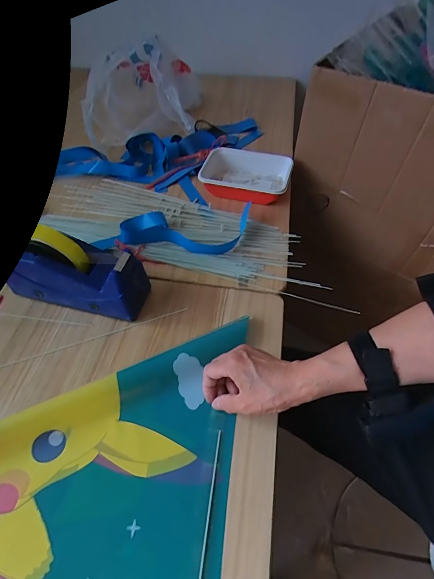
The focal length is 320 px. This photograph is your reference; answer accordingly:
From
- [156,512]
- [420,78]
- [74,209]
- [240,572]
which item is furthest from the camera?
[74,209]

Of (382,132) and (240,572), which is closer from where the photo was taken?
(240,572)

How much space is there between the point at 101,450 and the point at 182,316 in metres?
0.197

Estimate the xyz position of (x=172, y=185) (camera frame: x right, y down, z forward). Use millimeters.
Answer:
(-93, -219, 672)

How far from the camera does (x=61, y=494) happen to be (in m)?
0.343

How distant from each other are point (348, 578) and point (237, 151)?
937mm

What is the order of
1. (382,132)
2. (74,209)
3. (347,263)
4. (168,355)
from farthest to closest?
(347,263) → (74,209) → (382,132) → (168,355)

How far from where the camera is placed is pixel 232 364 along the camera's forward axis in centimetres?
35.0

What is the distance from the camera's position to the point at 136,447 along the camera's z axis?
0.368 m

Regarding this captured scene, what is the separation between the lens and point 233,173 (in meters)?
0.673

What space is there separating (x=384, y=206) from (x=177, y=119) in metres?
0.480

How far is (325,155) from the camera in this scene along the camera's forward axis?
2.018 feet

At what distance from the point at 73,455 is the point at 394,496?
1.283ft

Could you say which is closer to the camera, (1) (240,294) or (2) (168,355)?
(2) (168,355)

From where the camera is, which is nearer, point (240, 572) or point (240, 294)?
point (240, 572)

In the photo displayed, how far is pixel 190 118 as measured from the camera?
0.749 m

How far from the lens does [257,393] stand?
1.095 feet

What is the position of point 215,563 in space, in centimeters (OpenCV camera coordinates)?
(-0.2, 26.5, 30.9)

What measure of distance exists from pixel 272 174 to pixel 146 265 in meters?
0.330

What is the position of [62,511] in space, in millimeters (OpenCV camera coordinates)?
(-162, 232, 335)

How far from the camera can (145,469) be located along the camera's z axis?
0.355 meters

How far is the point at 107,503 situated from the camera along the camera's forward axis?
338 millimetres

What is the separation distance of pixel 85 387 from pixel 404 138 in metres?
0.632
